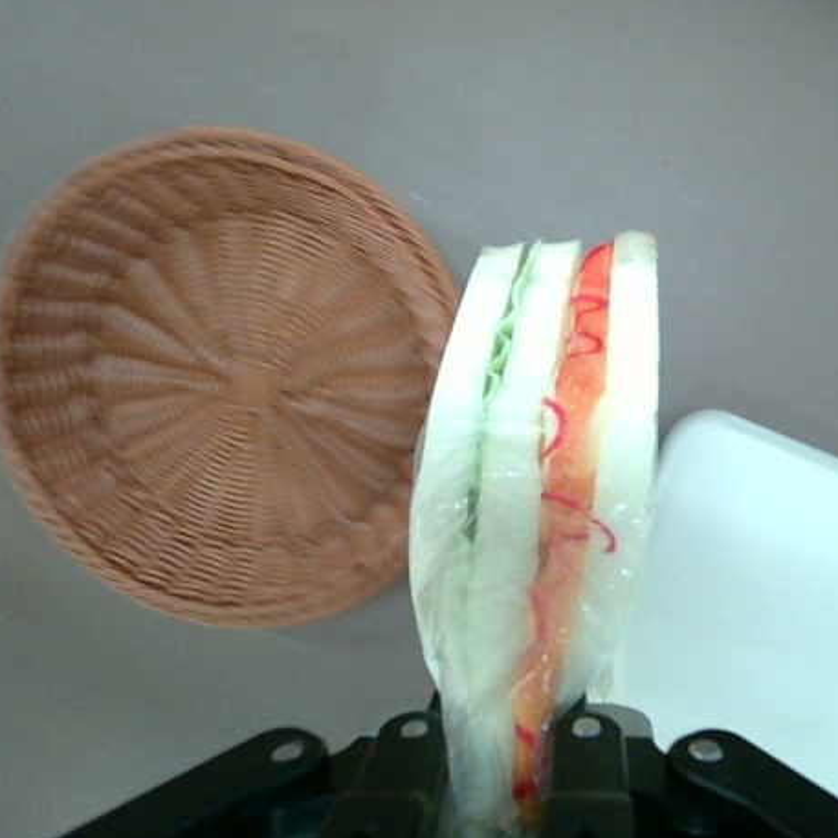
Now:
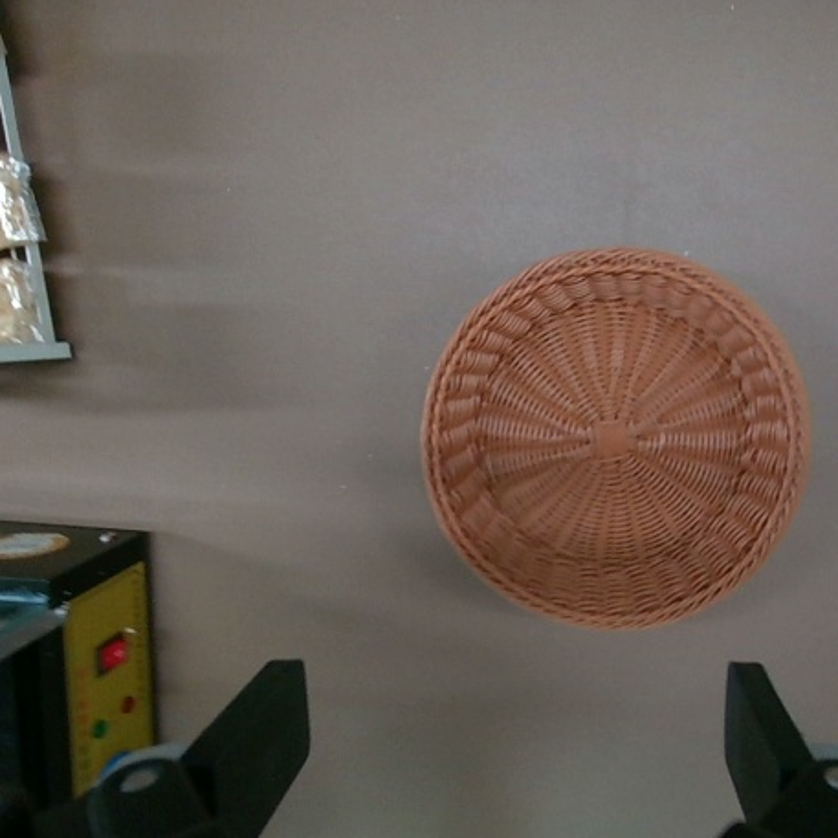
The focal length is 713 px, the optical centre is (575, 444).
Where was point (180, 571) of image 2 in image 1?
out of view
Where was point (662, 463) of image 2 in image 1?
[308, 434]
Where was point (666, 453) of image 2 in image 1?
[316, 424]
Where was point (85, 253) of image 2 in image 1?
out of view
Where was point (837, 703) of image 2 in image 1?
hidden
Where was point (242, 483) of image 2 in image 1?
out of view
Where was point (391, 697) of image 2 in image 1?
out of view
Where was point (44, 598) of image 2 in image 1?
out of view
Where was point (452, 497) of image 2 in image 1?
[11, 384]
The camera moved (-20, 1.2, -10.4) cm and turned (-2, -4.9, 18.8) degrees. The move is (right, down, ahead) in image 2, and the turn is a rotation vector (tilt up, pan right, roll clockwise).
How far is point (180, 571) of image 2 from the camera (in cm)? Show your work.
Same point in image 1: out of view, so can't triangulate
Depth by eye ≈ 62.1 cm
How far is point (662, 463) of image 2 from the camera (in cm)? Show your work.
Same point in image 1: (308, 434)
Lens distortion: small
Without the rotation = (308, 434) rotated by (2, 4.9, -18.8) degrees = (381, 485)
Disparity in x = 381 - 662 = -281 px
Pixels from centre = 381 - 575 = -194 px
Depth = (focal length * move right - pixels from centre * move ahead) / disparity = (713 * (-20) - (-194) * (-10.4)) / (-281) = (-14260 - 2017.6) / (-281) = -16277.6 / (-281) = 57.9 cm
